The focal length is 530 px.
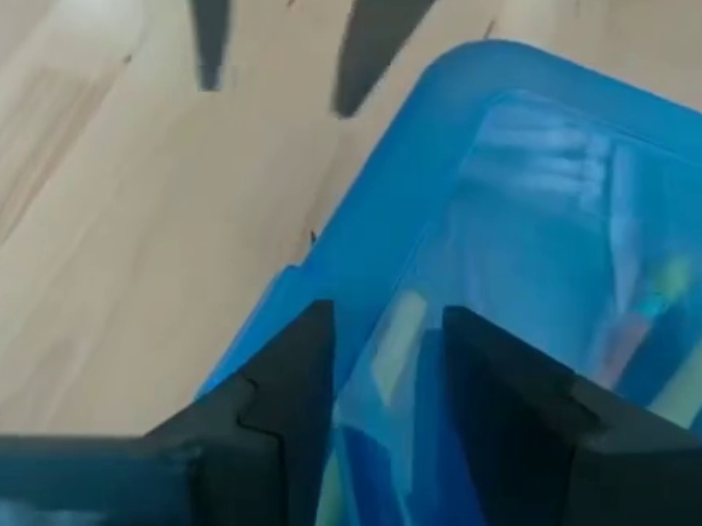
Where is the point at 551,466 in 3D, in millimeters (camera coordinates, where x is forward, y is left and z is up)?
(65, -24, -25)

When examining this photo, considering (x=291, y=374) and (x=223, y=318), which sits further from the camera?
(x=223, y=318)

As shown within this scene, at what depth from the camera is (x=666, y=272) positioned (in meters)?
0.174

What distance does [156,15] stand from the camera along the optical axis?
203 millimetres

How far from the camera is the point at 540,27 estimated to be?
0.218 meters

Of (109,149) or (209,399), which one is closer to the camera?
(209,399)

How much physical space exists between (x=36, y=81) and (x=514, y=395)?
0.193m

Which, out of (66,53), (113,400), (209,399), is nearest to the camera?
(209,399)

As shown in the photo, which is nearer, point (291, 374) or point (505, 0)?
point (291, 374)

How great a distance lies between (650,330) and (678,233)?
34 millimetres

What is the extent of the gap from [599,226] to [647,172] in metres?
0.022

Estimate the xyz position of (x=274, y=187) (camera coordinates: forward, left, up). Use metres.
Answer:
(0.172, 0.025, 0.025)

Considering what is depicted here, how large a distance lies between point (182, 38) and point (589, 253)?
0.167 metres

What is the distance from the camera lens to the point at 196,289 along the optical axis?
149 mm

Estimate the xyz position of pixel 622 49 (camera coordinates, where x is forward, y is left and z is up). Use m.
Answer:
(0.217, -0.111, 0.087)

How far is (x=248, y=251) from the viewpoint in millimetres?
158

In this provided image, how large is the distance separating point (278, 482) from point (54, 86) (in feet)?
0.585

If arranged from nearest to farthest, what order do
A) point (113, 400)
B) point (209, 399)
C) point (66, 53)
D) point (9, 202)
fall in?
point (209, 399) < point (113, 400) < point (9, 202) < point (66, 53)

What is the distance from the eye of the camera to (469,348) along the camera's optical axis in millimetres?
90

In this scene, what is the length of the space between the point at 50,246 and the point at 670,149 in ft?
0.618

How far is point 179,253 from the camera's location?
0.505 ft

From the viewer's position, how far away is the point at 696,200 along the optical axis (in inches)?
6.67

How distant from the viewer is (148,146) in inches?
6.85
